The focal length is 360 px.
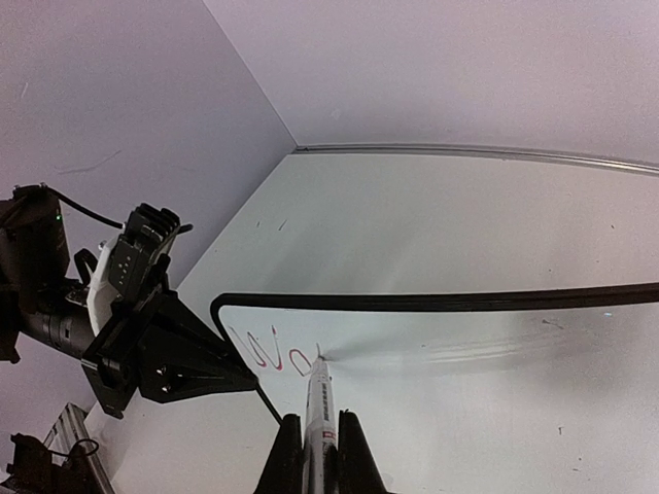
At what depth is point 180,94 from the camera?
59.0 centimetres

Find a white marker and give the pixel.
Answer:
(320, 413)

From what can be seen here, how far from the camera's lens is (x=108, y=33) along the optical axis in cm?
46.2

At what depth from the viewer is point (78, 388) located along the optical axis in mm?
533

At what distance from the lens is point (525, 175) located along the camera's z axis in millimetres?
416

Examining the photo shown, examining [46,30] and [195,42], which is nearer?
[46,30]

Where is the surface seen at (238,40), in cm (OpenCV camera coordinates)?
(-16.8, -41.5, 61.6)

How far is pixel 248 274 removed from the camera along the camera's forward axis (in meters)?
0.556

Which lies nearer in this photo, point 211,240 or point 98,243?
point 98,243

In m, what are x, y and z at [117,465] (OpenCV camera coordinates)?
(-0.311, 0.332, 0.408)

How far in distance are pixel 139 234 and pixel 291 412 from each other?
152 millimetres

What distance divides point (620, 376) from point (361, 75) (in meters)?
0.555

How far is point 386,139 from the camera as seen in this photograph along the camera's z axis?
0.629 meters

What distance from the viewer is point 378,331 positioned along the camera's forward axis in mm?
148

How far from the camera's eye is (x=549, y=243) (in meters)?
0.339

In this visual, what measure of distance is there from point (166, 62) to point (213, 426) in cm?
61.0

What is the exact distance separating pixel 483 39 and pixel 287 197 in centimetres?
42.7

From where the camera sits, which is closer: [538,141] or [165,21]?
[538,141]
